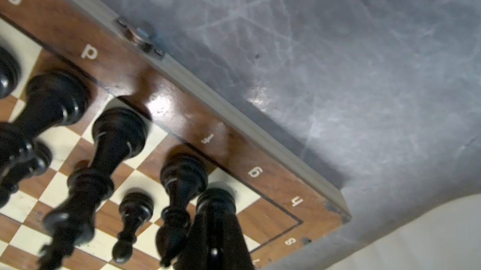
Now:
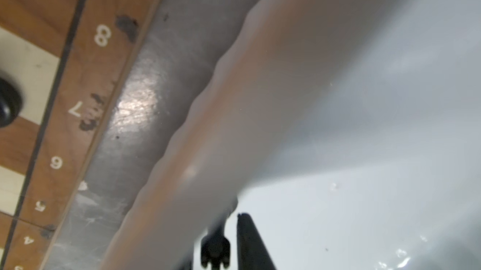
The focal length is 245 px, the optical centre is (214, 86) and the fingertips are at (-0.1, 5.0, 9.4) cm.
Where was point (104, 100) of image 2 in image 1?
[273, 261]
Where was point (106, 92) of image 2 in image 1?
[277, 258]
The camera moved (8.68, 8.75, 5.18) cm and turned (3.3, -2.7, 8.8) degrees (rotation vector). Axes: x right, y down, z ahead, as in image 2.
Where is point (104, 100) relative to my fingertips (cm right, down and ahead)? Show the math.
Match in image 1: (273, 261)
Lens distortion: small
Without the rotation = (273, 261) rotated by (-3.3, 2.7, -8.8) degrees = (317, 273)
Shift in x = 317 − 104 = 213 px
Pixels from centre = 317 − 214 = 103 px
Depth = (focal length × move right − pixels from centre × move ahead) ÷ shift = (245 × 8.68 − 103 × 5.18) ÷ 213 = (2126.6 − 533.54) ÷ 213 = 1593.06 ÷ 213 = 7.5 cm
Right of the camera = (x − centre x) × depth ÷ focal length = (104 − 214) × 7.5 ÷ 245 = -3.4 cm
Down from the camera = (y − centre y) × depth ÷ focal length = (100 − 86) × 7.5 ÷ 245 = 0.4 cm
From the fingertips = (right, down, depth) − fingertips = (-3.4, 0.4, 7.5) − (-0.1, 5.0, 9.4) = (-3.3, -4.6, -1.9) cm
Would the fingertips close on that exact spot? no
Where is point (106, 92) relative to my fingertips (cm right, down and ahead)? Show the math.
Match in image 1: (277, 258)
Lens distortion: small
Without the rotation = (277, 258) rotated by (-3.3, 2.7, -8.8) degrees = (321, 269)
Shift in x = 321 − 106 = 215 px
Pixels from centre = 321 − 214 = 107 px
Depth = (focal length × move right − pixels from centre × move ahead) ÷ shift = (245 × 8.68 − 107 × 5.18) ÷ 215 = (2126.6 − 554.26) ÷ 215 = 1572.34 ÷ 215 = 7.3 cm
Right of the camera = (x − centre x) × depth ÷ focal length = (106 − 214) × 7.3 ÷ 245 = -3.2 cm
Down from the camera = (y − centre y) × depth ÷ focal length = (92 − 86) × 7.3 ÷ 245 = 0.2 cm
From the fingertips = (right, down, depth) − fingertips = (-3.2, 0.2, 7.3) − (-0.1, 5.0, 9.4) = (-3.1, -4.8, -2.1) cm
Would the fingertips close on that exact spot? no
